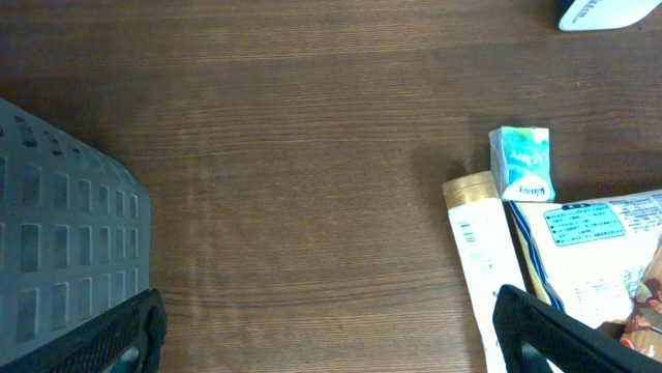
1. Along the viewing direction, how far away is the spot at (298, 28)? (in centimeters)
38.8
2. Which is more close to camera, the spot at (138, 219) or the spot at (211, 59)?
spot at (138, 219)
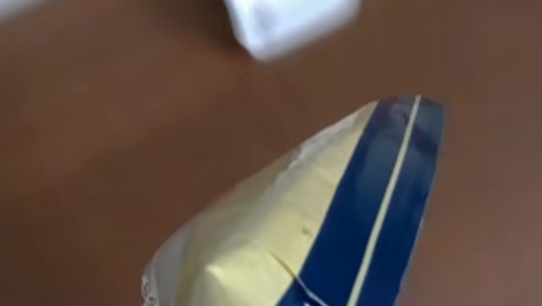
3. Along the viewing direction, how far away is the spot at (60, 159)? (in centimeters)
43.8
